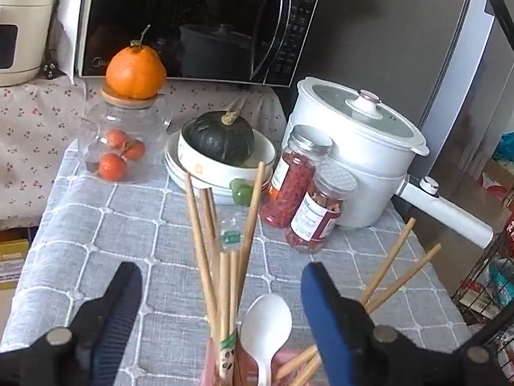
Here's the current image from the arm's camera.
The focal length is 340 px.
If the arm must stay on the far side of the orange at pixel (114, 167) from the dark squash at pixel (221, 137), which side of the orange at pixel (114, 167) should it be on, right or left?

left

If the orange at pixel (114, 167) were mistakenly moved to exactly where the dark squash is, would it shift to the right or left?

right

